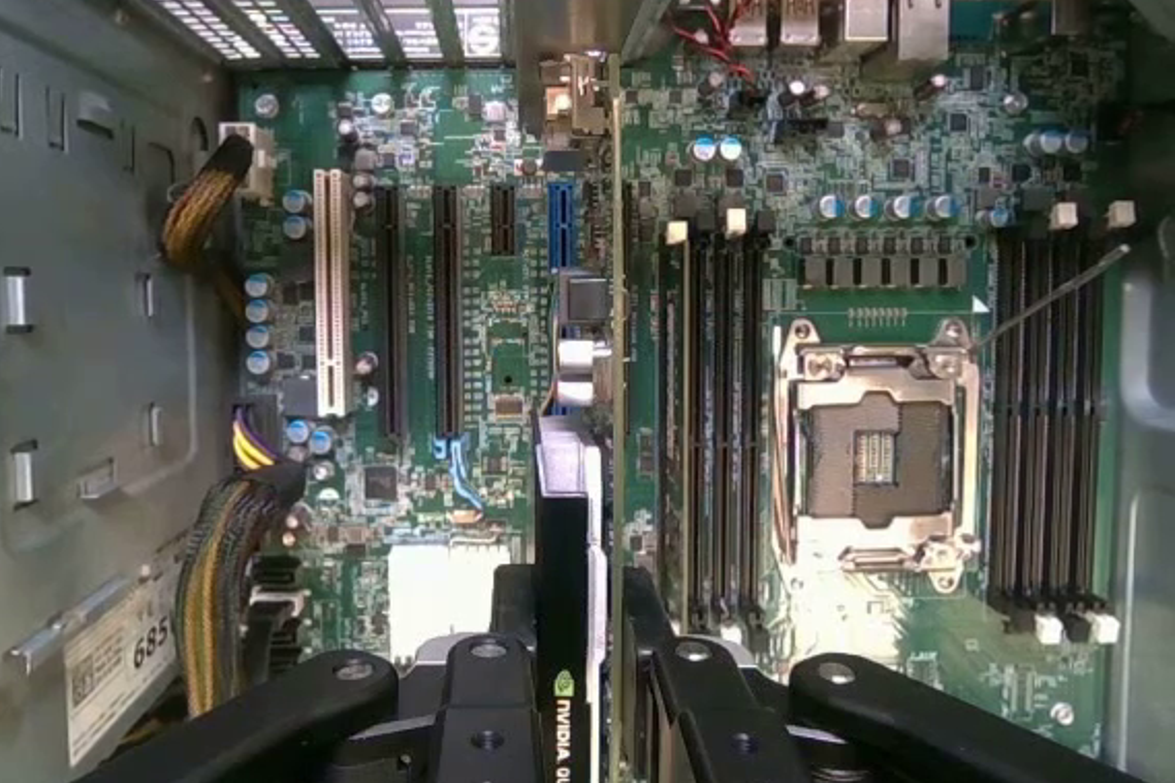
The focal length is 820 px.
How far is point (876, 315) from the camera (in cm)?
29.6
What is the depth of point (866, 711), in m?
0.100
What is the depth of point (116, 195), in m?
0.219
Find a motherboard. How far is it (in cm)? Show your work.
Location: (847, 486)
Endpoints: (242, 345), (1112, 380)
Apparent span = sqrt((1112 - 242)^2 + (380 - 345)^2) = 871 px
Actual span ≈ 31.8 cm
Distance = focal length * actual span / apparent span = 820 * 31.8 / 871 = 29.9 cm
